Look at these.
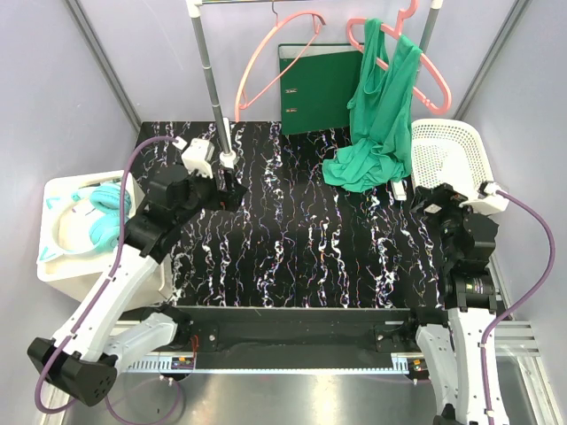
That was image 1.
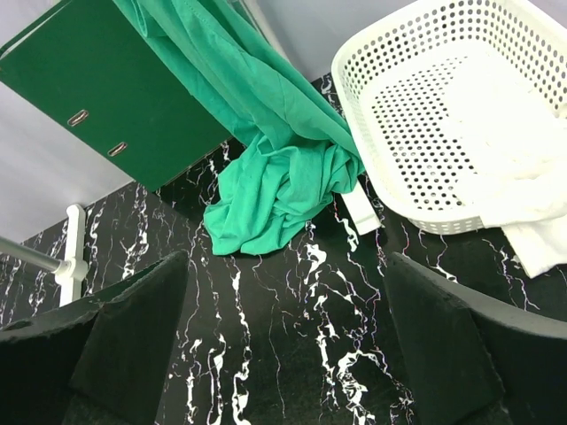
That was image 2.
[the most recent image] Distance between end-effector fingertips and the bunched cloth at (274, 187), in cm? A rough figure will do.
The Euclidean distance from the gripper fingertips to the bunched cloth at (274, 187) is 34 cm.
